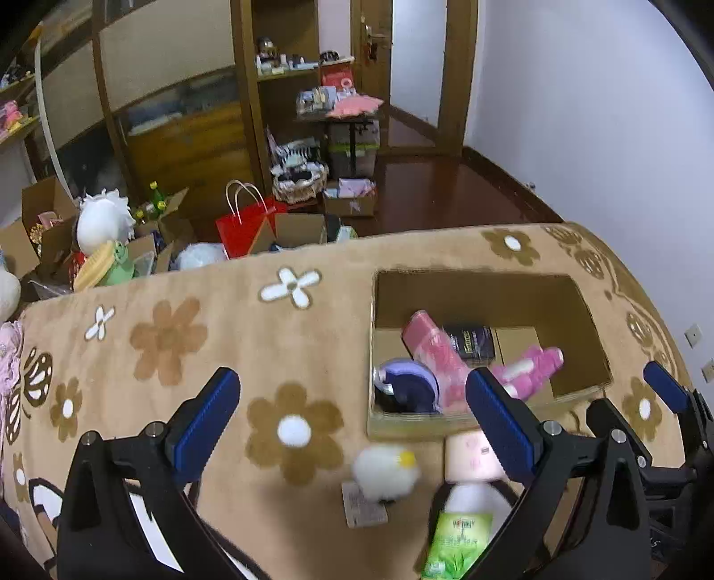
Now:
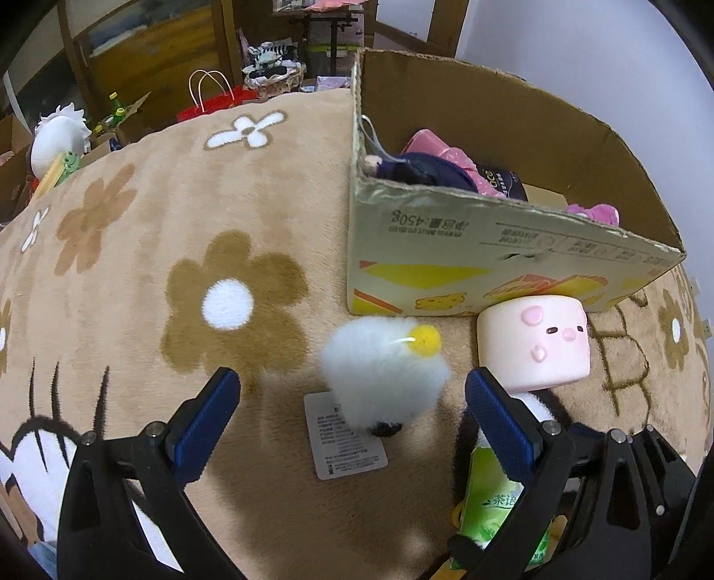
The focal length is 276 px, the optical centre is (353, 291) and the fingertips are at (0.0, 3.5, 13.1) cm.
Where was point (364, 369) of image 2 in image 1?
[374, 474]
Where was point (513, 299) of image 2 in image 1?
[463, 433]
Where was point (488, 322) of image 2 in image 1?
[449, 445]
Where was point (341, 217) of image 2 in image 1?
[363, 374]
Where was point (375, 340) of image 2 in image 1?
[380, 460]
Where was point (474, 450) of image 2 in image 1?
[439, 515]
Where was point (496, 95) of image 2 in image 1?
[471, 283]
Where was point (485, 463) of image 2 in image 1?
[445, 521]
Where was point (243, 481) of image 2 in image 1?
[302, 529]
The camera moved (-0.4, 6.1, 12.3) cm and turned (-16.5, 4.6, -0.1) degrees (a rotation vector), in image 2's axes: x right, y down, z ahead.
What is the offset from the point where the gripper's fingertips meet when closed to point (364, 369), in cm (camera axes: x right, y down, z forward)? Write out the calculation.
Match in image 1: (374, 474)
Lens distortion: too large to triangulate
Depth by eye ≈ 11.1 cm
Right of the camera = (x - centre x) * depth / focal length = (364 - 353) * 11.1 / 276 = 0.4 cm
Down from the camera = (y - centre y) * depth / focal length = (369 - 291) * 11.1 / 276 = 3.1 cm
From the fingertips = (right, down, depth) - fingertips = (0.4, 3.1, 11.1) - (0.0, 3.5, 13.1) = (0.4, -0.4, -2.0) cm
If I closed now, would that point be between the fingertips? yes
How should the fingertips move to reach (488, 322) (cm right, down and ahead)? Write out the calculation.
Match in image 1: (449, 445)
Lens distortion: too large to triangulate
Depth by eye ≈ 14.7 cm
Right of the camera ≈ 7.9 cm
Down from the camera ≈ 1.8 cm
From the fingertips = (right, down, depth) - fingertips = (7.9, 1.8, 14.7) - (0.0, 3.5, 13.1) = (7.9, -1.7, 1.6) cm
If I closed now, would that point be between the fingertips? no
